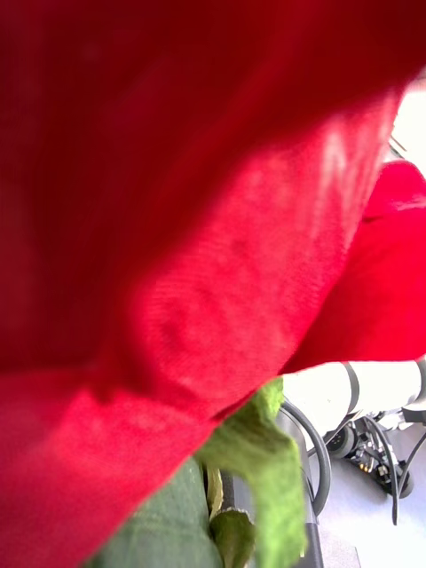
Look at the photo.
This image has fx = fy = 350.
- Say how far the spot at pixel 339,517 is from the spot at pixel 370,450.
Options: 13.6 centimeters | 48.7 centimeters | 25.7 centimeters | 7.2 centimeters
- 48.7 centimeters
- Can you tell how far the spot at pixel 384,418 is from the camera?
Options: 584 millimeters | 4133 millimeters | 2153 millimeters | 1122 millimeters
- 2153 millimeters
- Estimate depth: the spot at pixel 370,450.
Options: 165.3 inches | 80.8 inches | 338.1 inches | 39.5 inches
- 80.8 inches
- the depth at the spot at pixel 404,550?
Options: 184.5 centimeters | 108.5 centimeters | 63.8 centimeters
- 184.5 centimeters
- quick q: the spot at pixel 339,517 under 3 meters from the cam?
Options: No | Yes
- Yes
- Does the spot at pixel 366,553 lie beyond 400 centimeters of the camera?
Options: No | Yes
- No
